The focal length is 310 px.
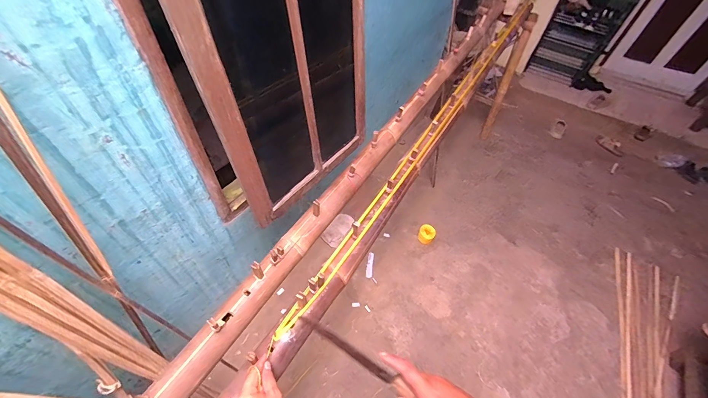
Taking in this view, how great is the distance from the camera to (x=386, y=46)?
1.353 metres

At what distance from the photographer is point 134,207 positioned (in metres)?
0.739

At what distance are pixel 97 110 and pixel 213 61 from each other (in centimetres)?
23.0

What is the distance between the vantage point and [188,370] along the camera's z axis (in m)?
0.538

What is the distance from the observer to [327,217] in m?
0.765

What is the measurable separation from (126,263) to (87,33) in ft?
1.799

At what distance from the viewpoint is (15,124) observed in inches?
17.60

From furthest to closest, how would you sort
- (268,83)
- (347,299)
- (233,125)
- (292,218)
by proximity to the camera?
(347,299)
(292,218)
(268,83)
(233,125)

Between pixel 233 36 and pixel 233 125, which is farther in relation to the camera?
pixel 233 36

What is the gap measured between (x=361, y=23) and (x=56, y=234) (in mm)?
919

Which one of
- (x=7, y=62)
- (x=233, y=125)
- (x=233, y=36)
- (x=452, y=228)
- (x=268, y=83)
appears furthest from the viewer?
(x=452, y=228)

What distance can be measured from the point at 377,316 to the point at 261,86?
3.683ft

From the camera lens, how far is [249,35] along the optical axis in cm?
92.8

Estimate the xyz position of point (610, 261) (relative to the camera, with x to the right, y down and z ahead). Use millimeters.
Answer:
(1495, 365, 1783)

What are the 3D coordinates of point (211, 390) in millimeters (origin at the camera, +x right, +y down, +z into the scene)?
(-480, 647, 1032)

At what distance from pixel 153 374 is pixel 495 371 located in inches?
51.88

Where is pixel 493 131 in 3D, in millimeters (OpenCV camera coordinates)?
(1049, -508, 2304)

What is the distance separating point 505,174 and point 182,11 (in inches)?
82.98

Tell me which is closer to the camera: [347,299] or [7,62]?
[7,62]

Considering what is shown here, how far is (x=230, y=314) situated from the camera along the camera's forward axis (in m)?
0.603

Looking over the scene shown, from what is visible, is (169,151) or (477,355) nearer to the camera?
(169,151)

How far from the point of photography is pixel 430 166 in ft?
6.650

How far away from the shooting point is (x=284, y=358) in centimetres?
56.9
